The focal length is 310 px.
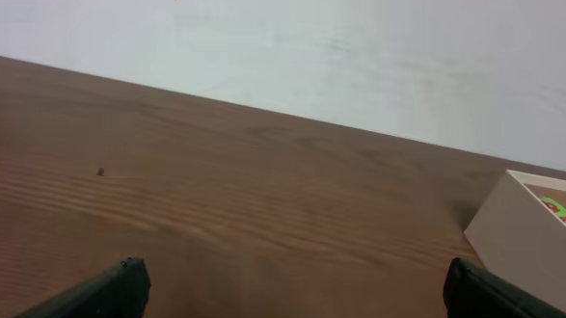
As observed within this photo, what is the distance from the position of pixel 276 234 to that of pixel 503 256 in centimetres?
25.0

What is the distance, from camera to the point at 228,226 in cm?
33.8

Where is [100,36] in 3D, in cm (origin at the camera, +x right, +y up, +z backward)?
(-32.6, 22.0, -56.7)

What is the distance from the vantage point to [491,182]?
0.543 m

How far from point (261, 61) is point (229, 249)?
14.52 inches

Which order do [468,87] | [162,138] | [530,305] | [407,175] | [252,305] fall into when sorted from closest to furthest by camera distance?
[530,305] < [252,305] < [162,138] < [407,175] < [468,87]

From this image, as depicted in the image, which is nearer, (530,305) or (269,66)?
(530,305)

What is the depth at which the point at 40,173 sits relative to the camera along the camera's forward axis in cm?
35.3

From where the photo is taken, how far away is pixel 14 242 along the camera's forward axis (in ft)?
0.901

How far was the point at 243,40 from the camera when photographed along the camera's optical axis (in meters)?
0.552

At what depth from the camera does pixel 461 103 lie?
580 mm

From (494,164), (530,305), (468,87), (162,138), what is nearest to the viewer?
(530,305)

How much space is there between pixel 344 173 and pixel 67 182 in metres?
0.355

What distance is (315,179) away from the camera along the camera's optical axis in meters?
0.446

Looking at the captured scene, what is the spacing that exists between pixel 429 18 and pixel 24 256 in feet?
1.994

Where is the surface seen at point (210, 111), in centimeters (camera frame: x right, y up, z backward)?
(-12.9, 8.6, -56.7)

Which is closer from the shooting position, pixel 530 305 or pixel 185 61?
pixel 530 305

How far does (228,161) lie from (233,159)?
0.011m

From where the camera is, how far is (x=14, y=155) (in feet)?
1.218

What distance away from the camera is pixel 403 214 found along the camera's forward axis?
1.364 feet

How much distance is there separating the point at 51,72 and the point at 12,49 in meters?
0.095

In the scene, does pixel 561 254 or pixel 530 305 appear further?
pixel 561 254

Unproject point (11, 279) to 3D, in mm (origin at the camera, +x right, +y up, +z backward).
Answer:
(-212, -95, -246)
